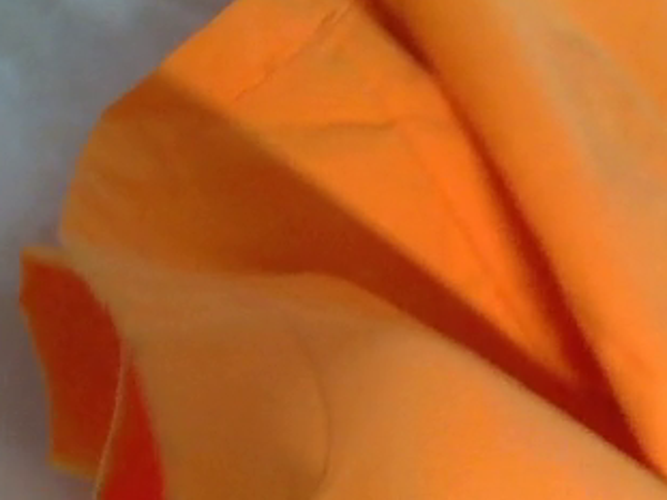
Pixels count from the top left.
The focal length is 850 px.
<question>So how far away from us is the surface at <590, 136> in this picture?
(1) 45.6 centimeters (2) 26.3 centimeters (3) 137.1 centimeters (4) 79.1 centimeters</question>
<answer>2</answer>
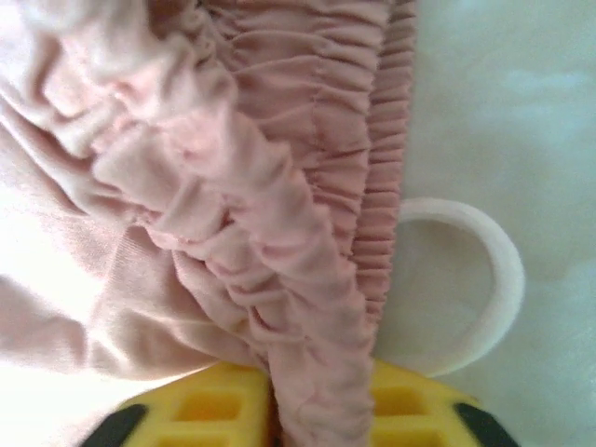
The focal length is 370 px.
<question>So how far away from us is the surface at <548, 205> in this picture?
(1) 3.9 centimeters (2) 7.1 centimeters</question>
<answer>2</answer>
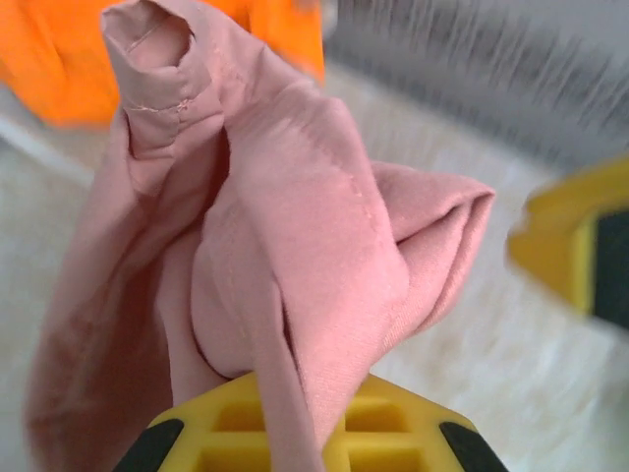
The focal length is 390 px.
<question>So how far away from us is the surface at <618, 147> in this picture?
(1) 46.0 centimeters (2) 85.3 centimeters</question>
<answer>1</answer>
